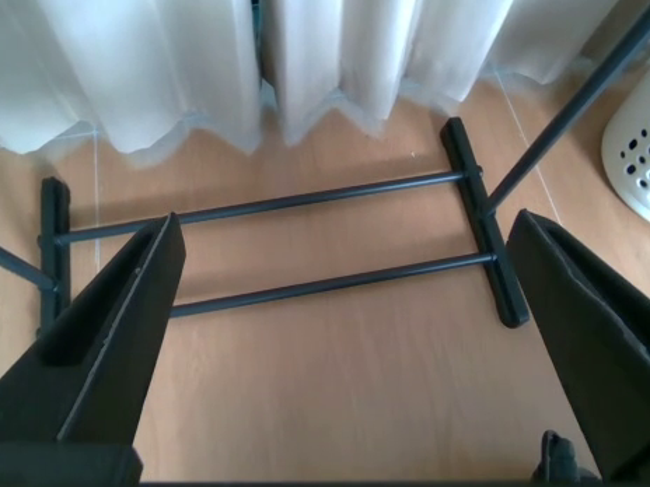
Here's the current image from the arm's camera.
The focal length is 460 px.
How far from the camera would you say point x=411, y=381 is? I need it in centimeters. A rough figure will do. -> Point x=411, y=381 sits about 73 centimeters away.
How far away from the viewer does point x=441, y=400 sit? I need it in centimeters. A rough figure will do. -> About 72 centimeters from the camera.
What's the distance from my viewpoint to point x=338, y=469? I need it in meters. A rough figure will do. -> The depth is 0.68 meters.
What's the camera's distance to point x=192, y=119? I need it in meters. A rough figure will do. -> 0.88 meters or so.
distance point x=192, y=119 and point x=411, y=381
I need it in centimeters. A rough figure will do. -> About 62 centimeters, straight-line.
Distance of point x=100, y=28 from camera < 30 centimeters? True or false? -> False.
